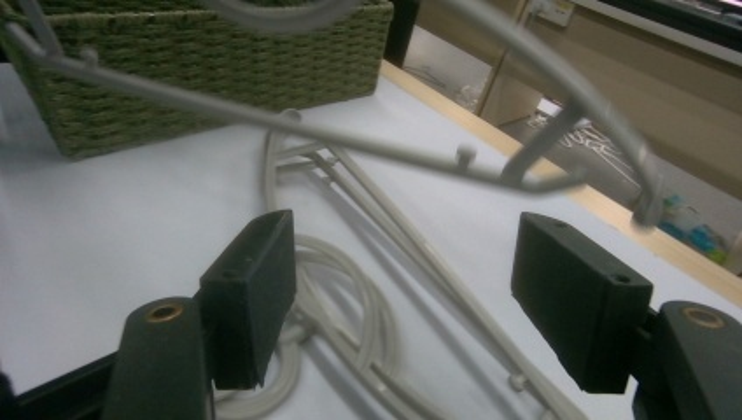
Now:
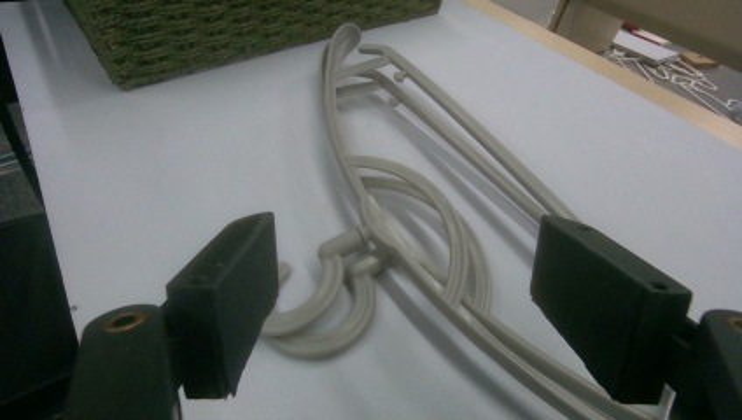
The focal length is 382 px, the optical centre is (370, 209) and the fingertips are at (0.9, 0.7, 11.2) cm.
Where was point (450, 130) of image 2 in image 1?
[374, 206]
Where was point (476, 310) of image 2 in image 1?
[385, 374]
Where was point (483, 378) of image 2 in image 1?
out of view
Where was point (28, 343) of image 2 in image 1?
out of view
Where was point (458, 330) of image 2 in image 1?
[368, 393]
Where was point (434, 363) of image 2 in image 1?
out of view
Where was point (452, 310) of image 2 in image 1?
[362, 374]
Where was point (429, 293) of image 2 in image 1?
[344, 358]
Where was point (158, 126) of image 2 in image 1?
[105, 198]
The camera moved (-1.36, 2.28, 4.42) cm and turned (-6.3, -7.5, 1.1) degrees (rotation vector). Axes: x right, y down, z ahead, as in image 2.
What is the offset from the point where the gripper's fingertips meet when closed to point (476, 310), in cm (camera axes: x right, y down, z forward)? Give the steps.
Same point in image 1: (385, 374)
Lens distortion: small
With the camera's turn undone = (385, 374) rotated by (6.3, 7.5, -1.1) degrees = (437, 327)
Disparity in x = 437 − 476 = -39 px
Pixels from centre = 437 − 370 = 67 px
Depth = (focal length × move right − pixels from centre × move ahead) / disparity = (382 × (-1.36) − 67 × 4.42) / (-39) = (-519.52 − 296.14) / (-39) = -815.66 / (-39) = 20.9 cm
Right of the camera = (x − centre x) × depth / focal length = (476 − 370) × 20.9 / 382 = 5.8 cm
Down from the camera = (y − centre y) × depth / focal length = (310 − 209) × 20.9 / 382 = 5.5 cm
From the fingertips = (right, down, depth) − fingertips = (5.8, 5.5, 20.9) − (0.9, 0.7, 11.2) = (4.9, 4.8, 9.7) cm
Would closing now pinch that exact spot? no
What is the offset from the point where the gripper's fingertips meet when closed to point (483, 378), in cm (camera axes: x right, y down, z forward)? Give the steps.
Same point in image 1: out of view, so can't triangulate
Estimated depth ≈ 19.1 cm
Right of the camera = (x − centre x) × depth / focal length = (483 − 370) × 19.1 / 382 = 5.7 cm
Down from the camera = (y − centre y) × depth / focal length = (378 − 209) × 19.1 / 382 = 8.5 cm
From the fingertips = (right, down, depth) − fingertips = (5.7, 8.5, 19.1) − (0.9, 0.7, 11.2) = (4.8, 7.8, 7.9) cm
Would closing now pinch that exact spot? no
